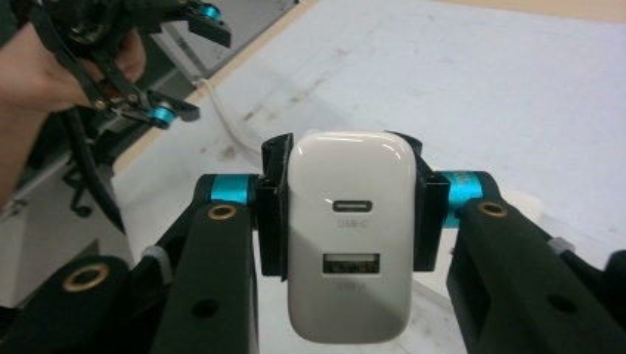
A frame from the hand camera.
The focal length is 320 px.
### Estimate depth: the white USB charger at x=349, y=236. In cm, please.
8.6 cm.

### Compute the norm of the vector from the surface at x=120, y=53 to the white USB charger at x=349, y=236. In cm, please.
26.5 cm.

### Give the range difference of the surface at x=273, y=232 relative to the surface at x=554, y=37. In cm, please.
-21.9 cm.

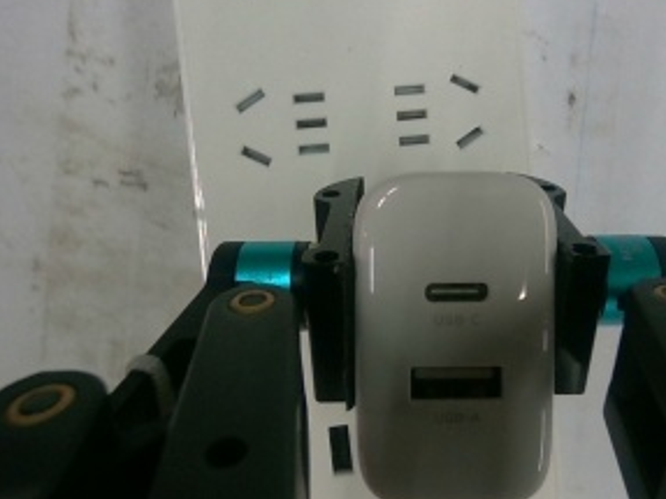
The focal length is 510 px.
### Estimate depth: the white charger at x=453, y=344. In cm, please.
8.5 cm.

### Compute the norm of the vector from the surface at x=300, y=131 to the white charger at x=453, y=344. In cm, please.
6.8 cm.

